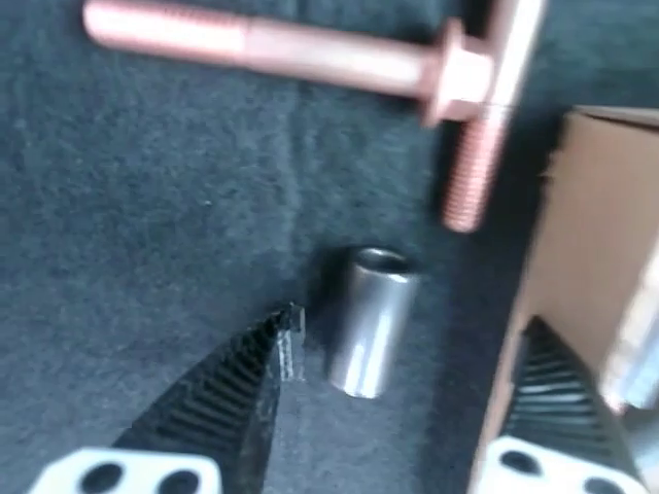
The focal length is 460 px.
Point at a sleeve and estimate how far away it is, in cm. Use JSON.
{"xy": [372, 319], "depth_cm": 11.6}
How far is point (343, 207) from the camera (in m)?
0.117
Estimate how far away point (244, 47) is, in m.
0.092
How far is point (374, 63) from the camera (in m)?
0.093
